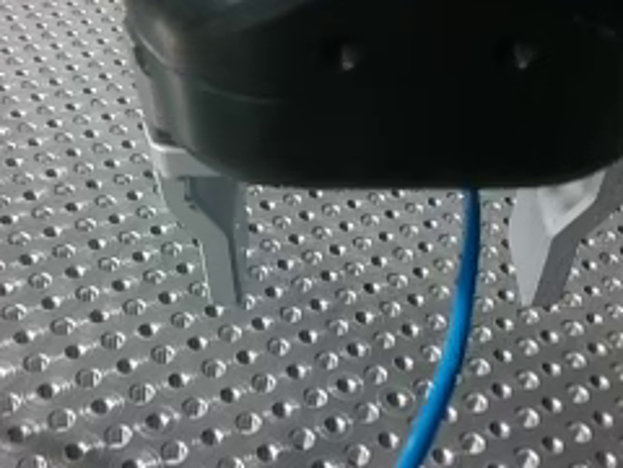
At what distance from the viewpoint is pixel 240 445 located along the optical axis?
0.273 m

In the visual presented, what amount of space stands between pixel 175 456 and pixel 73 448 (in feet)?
0.109

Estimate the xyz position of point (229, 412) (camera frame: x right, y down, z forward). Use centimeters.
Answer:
(-2.9, 6.4, 28.4)

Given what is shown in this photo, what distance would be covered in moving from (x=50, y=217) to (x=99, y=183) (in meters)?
0.035

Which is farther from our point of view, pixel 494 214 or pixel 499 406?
pixel 494 214

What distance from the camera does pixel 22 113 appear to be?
0.418 metres

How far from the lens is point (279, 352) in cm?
31.6

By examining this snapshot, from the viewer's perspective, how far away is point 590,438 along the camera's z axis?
0.299 meters

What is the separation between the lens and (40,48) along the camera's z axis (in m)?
0.477

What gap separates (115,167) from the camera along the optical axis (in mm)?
391

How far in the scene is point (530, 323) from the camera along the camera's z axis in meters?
0.345

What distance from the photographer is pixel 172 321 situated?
12.49 inches

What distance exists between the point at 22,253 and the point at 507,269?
8.63 inches

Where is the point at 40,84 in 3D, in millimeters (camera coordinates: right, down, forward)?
(-151, -83, 443)

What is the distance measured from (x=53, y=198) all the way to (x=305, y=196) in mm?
120

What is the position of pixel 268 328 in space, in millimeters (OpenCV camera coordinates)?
(-17, 38, 319)

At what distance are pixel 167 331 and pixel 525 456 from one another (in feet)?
0.472

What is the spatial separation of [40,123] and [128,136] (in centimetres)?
4.5

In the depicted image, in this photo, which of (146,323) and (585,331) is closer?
(146,323)

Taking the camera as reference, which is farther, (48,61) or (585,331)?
(48,61)

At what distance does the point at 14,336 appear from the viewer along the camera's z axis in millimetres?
298

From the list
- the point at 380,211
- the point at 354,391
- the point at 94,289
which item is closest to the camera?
the point at 354,391

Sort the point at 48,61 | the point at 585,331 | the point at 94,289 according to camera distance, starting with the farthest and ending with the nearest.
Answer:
the point at 48,61
the point at 585,331
the point at 94,289
